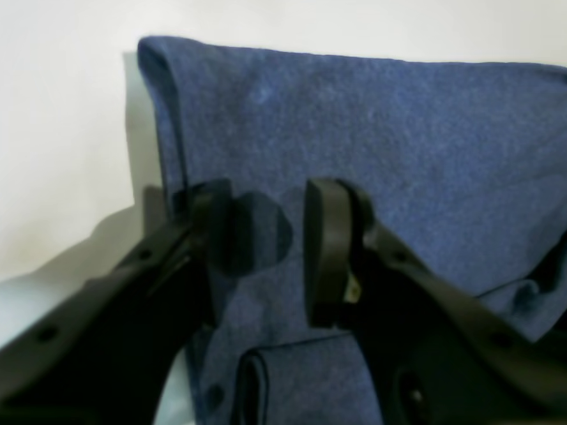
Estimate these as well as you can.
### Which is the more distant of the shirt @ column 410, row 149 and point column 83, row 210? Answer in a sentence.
The more distant is the shirt @ column 410, row 149.

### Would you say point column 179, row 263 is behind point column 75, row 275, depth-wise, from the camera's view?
no

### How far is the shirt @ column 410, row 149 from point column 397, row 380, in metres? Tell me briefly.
approx 0.130 metres

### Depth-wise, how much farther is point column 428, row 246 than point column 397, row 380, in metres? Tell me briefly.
Just about 0.132 metres.

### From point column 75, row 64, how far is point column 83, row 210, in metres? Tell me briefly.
roughly 0.046 metres

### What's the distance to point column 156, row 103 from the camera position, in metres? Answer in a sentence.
I'd say 0.117 metres.

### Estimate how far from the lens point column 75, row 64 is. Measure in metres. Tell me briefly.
About 0.110 metres.

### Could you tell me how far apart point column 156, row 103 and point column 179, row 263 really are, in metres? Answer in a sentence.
It comes to 0.061 metres.

